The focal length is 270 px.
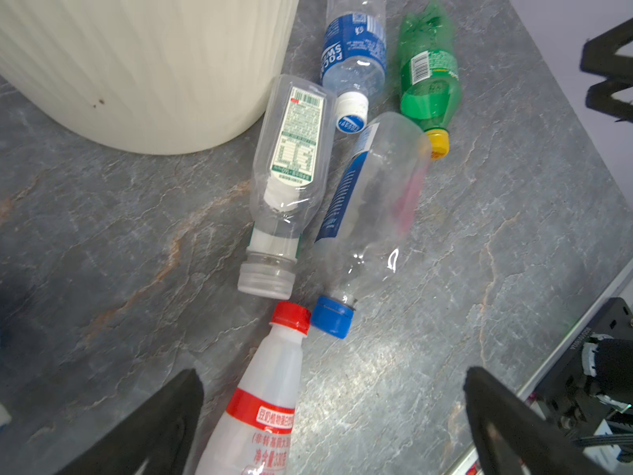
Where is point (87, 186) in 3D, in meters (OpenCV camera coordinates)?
(-0.176, -0.037, 0.213)

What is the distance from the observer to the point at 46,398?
182mm

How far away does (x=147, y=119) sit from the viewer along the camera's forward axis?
182mm

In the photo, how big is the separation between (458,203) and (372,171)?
15.7cm

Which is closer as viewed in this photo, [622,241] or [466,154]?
[466,154]

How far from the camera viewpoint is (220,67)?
0.529ft

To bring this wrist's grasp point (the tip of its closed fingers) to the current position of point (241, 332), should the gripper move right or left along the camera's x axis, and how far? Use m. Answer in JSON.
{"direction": "left", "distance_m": 0.063}

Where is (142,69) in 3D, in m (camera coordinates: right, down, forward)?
(-0.091, -0.082, 0.143)

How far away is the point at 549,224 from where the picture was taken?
1.109ft

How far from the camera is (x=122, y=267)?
0.680ft

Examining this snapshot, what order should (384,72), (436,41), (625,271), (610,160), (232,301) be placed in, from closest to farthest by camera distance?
(232,301) → (384,72) → (436,41) → (625,271) → (610,160)

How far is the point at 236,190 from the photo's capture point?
0.24m

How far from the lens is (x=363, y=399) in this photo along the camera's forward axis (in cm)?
23.1

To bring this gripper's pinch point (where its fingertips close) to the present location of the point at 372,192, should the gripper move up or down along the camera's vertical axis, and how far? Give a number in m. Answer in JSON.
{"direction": "up", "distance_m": 0.082}

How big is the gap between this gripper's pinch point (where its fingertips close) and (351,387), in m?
0.15

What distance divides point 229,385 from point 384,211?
6.76 inches

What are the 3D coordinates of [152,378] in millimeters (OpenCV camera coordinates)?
(-117, 94, 198)

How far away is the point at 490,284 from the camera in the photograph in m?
0.29

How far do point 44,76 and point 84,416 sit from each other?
19.4 cm

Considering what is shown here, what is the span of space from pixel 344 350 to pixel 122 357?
168 millimetres

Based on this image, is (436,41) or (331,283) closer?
(331,283)

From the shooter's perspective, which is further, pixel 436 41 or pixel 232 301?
pixel 436 41

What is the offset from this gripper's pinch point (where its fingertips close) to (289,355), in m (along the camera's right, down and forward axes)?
(-0.022, 0.029, 0.097)

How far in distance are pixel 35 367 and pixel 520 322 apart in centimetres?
42.8

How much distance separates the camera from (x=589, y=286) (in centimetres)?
33.4

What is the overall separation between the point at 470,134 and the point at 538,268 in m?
0.18

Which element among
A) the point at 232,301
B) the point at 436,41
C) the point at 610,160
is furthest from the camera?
the point at 610,160
